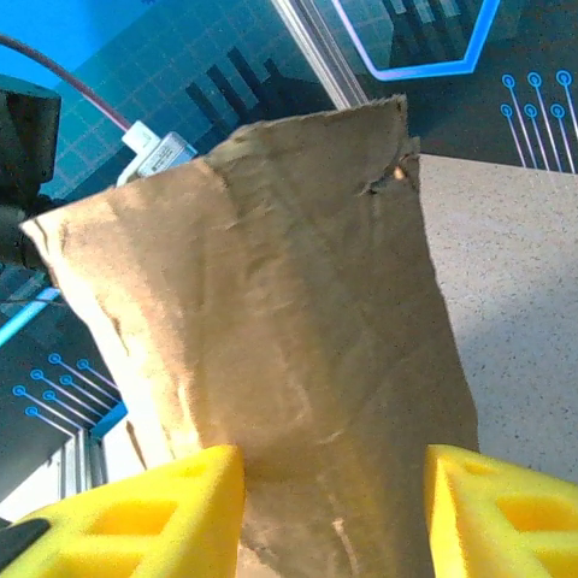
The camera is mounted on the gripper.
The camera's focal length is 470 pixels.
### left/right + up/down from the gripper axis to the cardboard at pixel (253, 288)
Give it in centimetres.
Move 1.5 centimetres left and 3.3 centimetres up.

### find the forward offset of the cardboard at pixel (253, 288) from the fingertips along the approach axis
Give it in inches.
0.5 inches ahead.

